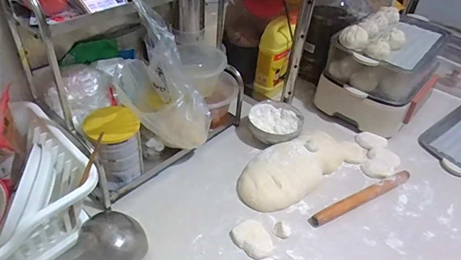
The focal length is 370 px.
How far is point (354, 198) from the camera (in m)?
0.77
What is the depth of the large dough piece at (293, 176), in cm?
83.6
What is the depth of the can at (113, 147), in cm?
71.9
